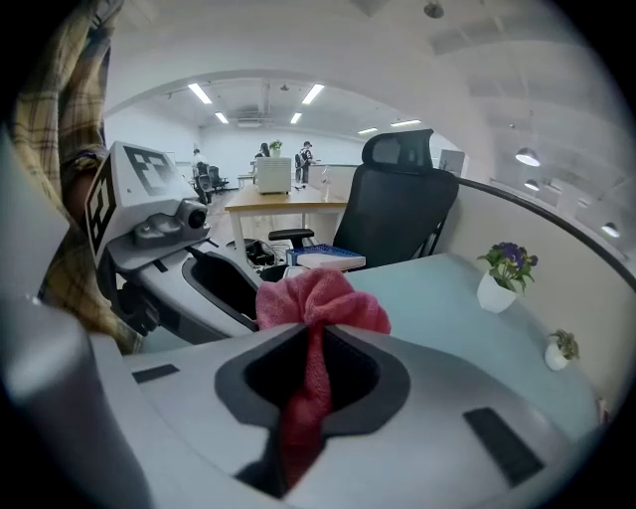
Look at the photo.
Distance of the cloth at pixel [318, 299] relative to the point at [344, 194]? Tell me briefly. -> About 1.061m apart.
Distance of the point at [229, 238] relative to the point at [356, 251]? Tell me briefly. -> About 2.378m apart.
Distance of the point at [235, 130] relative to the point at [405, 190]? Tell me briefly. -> About 5.990m apart.
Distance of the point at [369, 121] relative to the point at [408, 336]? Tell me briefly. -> About 6.049m apart.
